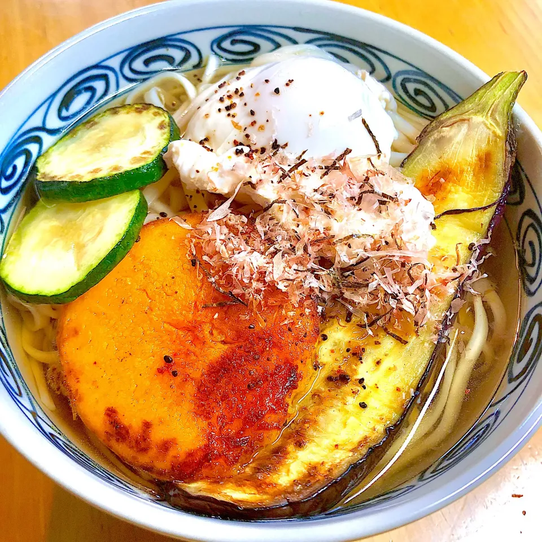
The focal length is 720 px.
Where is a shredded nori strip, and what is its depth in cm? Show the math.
Position in the image: (467, 210)
Endpoints: (435, 217), (500, 202)
Size in pixels = √((500 − 435)² + (217 − 202)²) = 67 px
Physical size ≈ 2.0 cm
Depth = focal length × physical size ÷ size in pixels = 720 × 2.0 ÷ 67 = 21.5 cm
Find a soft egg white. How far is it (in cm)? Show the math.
Position in the image: (293, 110)
Endpoints: (189, 110), (386, 112)
Size in pixels = √((386 − 189)² + (112 − 110)²) = 197 px
Physical size ≈ 6.1 cm
Depth = focal length × physical size ÷ size in pixels = 720 × 6.1 ÷ 197 = 22.3 cm
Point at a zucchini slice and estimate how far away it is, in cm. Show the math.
Position in the image: (106, 155)
Endpoints: (35, 187), (174, 123)
Size in pixels = √((174 − 35)² + (187 − 123)²) = 153 px
Physical size ≈ 4.6 cm
Depth = focal length × physical size ÷ size in pixels = 720 × 4.6 ÷ 153 = 21.6 cm
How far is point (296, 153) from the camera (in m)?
0.222
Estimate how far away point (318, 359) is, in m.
0.206
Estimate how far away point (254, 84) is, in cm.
22.8
